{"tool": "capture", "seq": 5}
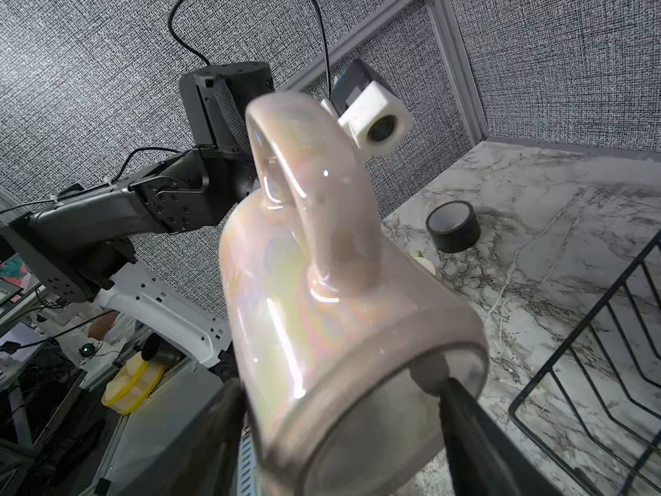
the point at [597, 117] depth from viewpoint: 0.503 meters
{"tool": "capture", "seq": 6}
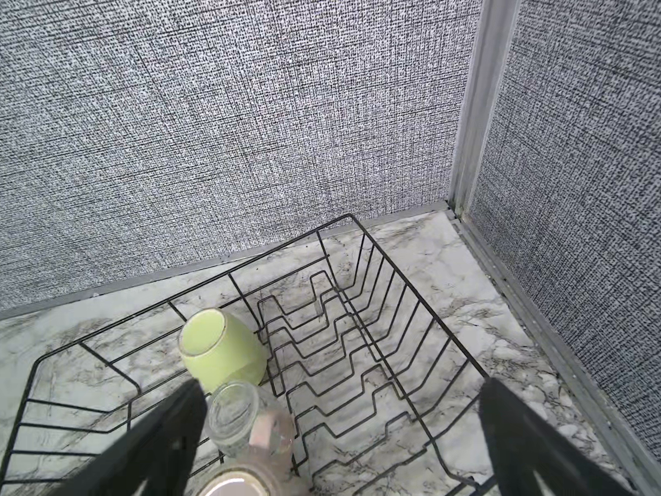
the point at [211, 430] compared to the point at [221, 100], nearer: the point at [211, 430]
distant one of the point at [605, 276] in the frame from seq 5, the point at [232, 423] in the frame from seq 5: the point at [605, 276] in the frame from seq 5
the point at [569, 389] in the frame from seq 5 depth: 0.304 meters
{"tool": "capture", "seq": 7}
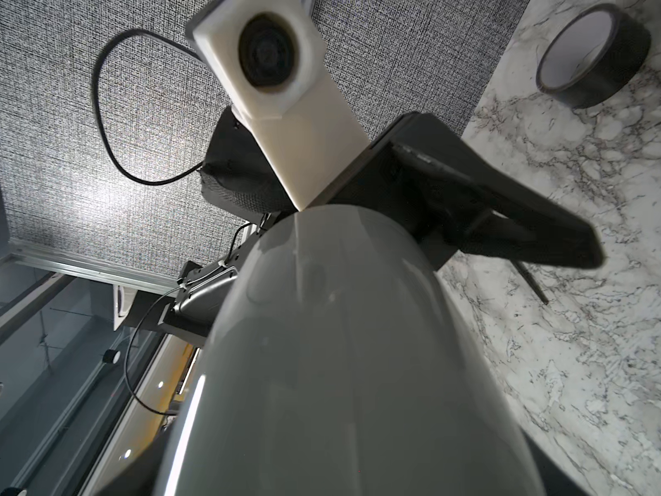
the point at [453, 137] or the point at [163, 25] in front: the point at [453, 137]
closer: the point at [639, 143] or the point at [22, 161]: the point at [639, 143]
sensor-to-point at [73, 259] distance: 0.740 meters
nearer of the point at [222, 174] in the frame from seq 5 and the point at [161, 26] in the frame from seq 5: the point at [222, 174] in the frame from seq 5
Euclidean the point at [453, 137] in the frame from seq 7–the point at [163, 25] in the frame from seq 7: 0.664 meters
